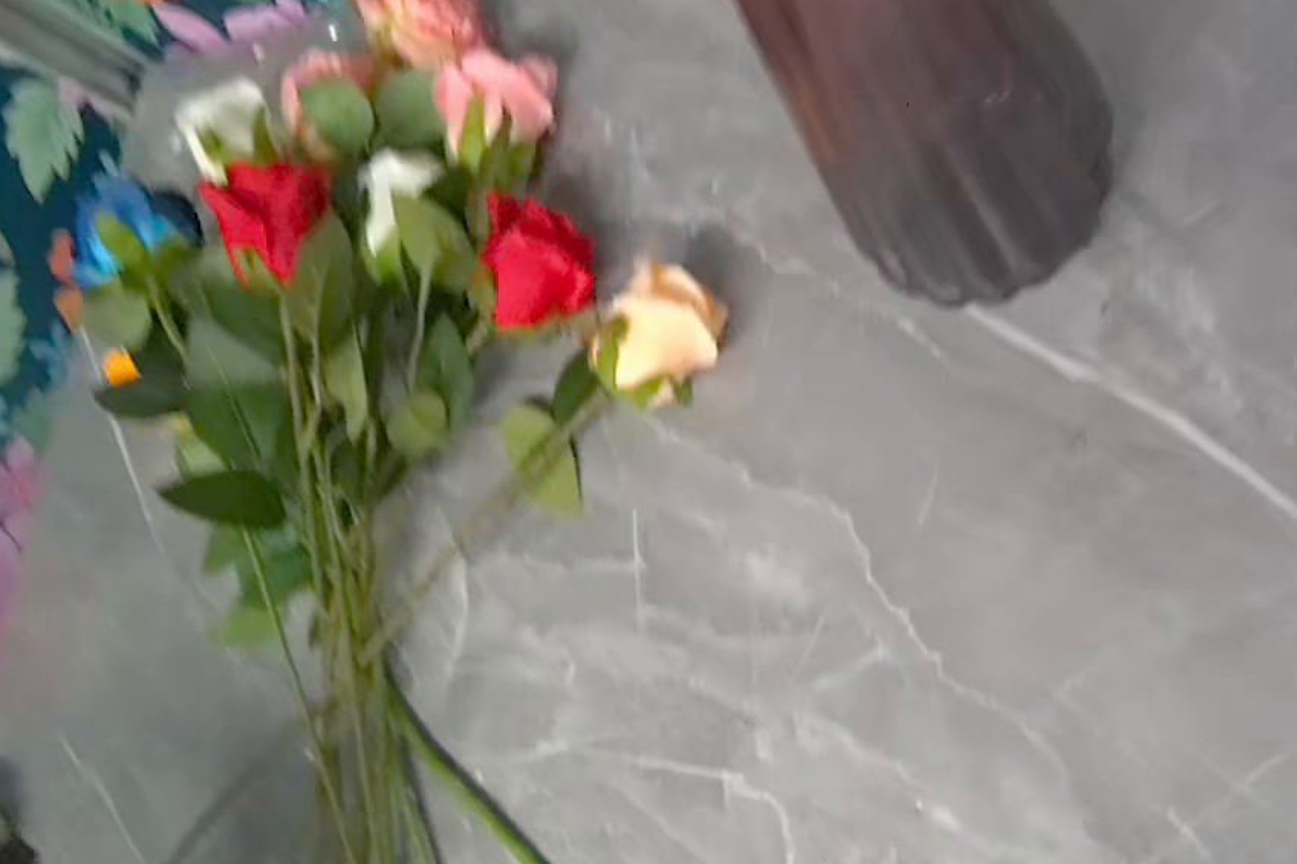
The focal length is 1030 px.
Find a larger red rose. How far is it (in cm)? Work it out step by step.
Position in the image: (539, 256)
Opposite edges: (537, 202), (537, 324)
Size in the image = 324 - 202 = 122 px
True size ≈ 5.1 cm
Depth = focal length * true size / size in the image = 1030 * 5.1 / 122 = 43.1 cm
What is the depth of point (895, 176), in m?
0.329
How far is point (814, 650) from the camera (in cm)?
38.8
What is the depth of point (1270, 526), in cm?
32.8
